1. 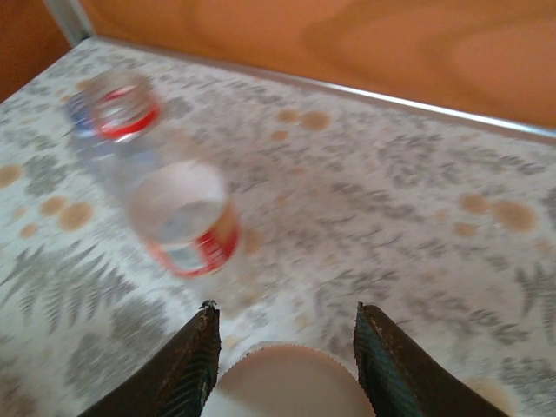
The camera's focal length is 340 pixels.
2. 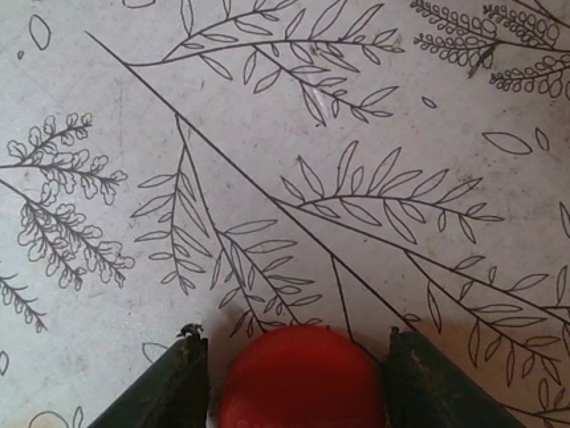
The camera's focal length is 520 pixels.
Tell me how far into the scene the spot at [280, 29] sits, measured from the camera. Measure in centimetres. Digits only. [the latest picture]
9.6
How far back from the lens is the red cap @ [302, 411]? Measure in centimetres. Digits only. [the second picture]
8.9
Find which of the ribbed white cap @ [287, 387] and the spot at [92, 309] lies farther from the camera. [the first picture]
spot at [92, 309]
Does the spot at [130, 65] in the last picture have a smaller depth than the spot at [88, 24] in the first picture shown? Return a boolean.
True
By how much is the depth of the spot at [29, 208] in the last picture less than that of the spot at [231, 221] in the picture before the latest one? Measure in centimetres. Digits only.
11.2
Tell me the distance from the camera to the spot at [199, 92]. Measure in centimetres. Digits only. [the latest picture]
9.8
